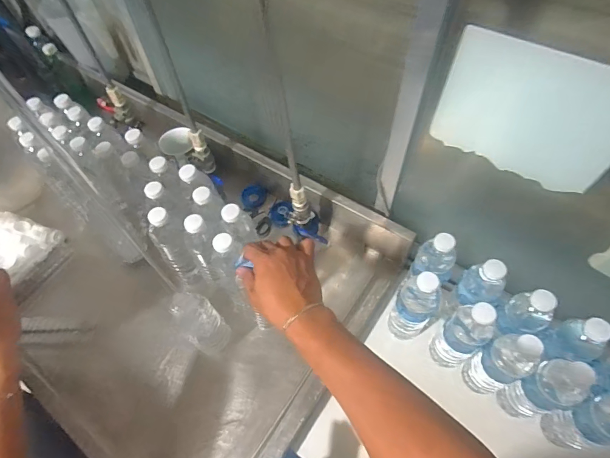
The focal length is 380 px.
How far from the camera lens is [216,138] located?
32.73 inches

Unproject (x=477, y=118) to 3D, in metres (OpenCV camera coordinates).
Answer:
(0.228, -0.147, 0.519)

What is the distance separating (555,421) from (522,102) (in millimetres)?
525

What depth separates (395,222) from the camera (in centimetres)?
72.8

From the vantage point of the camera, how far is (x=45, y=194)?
896 millimetres

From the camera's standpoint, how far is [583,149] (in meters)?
0.465

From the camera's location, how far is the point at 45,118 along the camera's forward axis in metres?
0.741

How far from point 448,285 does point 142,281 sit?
62.5 cm

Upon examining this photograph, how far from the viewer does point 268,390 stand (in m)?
0.669

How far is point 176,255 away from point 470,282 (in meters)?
0.524

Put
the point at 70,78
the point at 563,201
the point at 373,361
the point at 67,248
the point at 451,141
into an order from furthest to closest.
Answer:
the point at 70,78 > the point at 67,248 > the point at 563,201 > the point at 451,141 > the point at 373,361

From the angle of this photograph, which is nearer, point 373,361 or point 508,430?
point 373,361

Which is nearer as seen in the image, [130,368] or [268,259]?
[268,259]

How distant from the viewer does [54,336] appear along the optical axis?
682 mm

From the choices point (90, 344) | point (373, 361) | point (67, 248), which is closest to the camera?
point (373, 361)

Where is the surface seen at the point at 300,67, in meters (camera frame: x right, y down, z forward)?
(-0.013, -0.405, 0.953)

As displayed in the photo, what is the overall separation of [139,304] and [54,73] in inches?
26.65

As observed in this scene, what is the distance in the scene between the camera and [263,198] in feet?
2.926

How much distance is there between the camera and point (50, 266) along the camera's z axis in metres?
0.793

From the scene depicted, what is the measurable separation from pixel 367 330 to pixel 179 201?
442 millimetres

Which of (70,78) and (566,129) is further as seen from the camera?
(70,78)

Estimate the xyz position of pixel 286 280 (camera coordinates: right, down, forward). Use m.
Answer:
(-0.024, 0.062, 0.458)

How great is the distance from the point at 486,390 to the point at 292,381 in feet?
1.134
